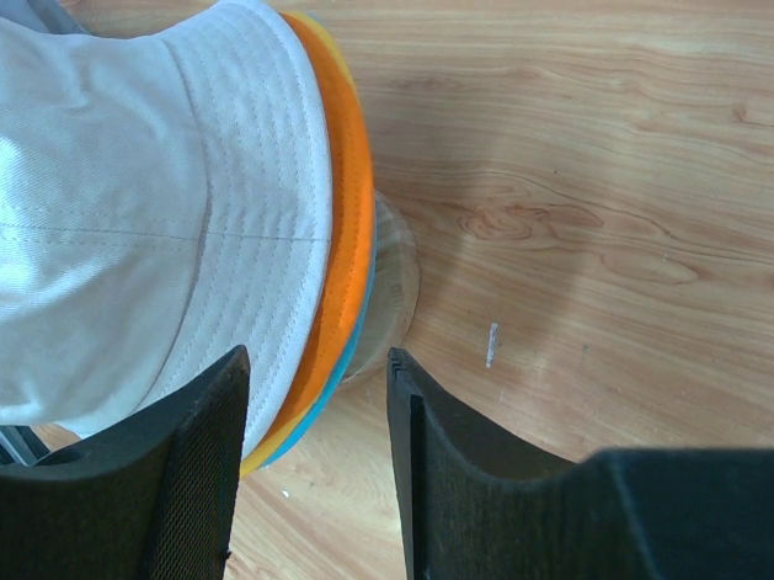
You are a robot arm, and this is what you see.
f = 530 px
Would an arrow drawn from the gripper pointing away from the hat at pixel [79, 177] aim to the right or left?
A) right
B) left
A
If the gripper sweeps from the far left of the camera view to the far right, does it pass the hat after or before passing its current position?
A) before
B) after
A
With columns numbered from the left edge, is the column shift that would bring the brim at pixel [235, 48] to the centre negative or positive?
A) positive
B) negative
A
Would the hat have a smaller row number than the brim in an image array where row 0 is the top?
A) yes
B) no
B
